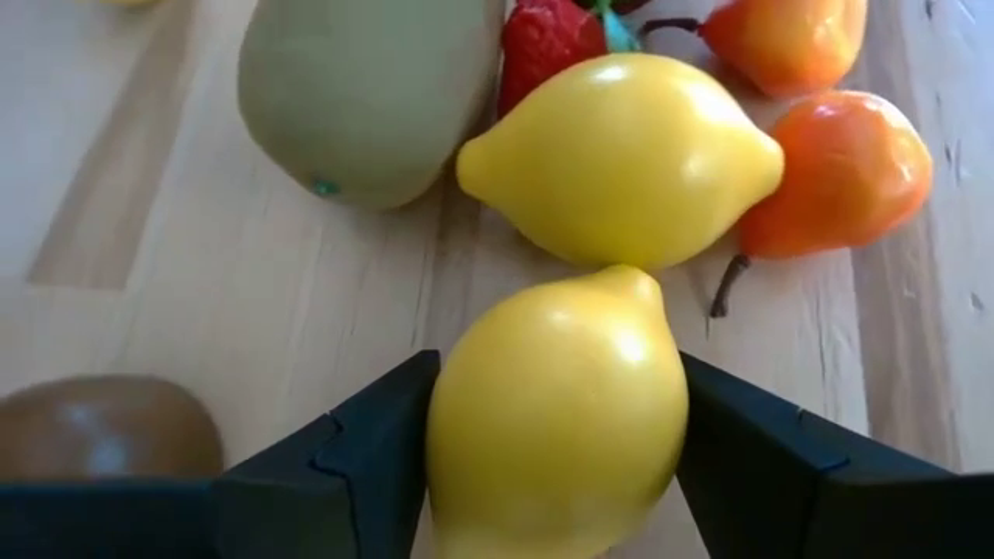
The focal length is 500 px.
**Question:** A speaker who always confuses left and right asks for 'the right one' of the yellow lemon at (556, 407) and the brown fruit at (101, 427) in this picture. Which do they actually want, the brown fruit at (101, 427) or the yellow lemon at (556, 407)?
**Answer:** the brown fruit

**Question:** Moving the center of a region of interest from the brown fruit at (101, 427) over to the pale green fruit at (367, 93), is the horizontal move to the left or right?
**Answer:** right

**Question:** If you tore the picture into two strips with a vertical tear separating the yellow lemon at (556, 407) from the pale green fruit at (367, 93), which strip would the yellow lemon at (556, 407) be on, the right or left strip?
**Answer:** right

